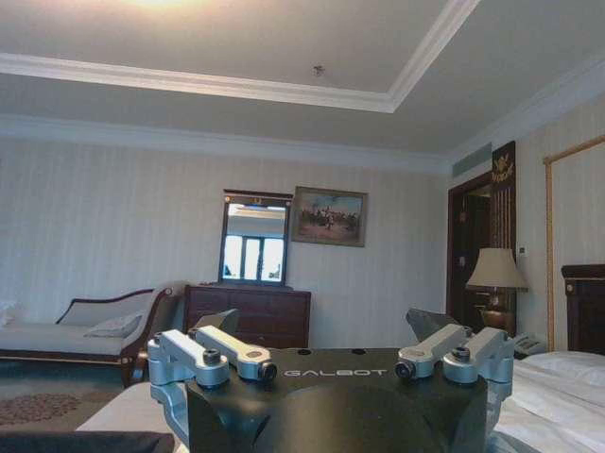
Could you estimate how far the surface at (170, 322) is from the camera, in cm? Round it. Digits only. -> 352
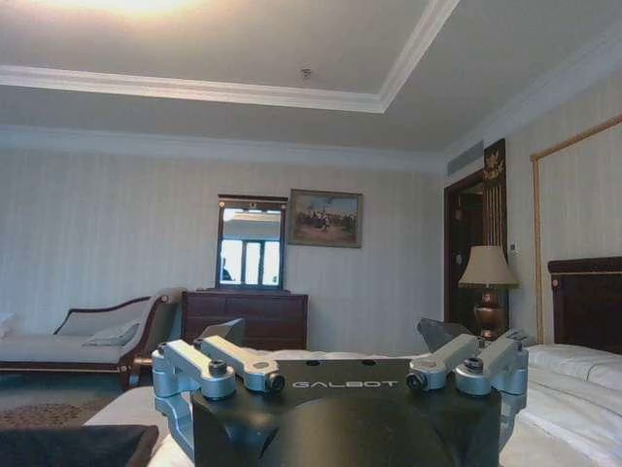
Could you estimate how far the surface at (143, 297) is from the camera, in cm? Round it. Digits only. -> 388
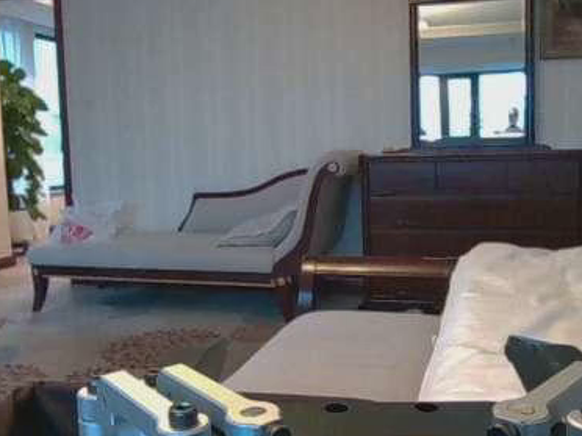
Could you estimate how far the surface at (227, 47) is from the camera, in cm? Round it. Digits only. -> 389
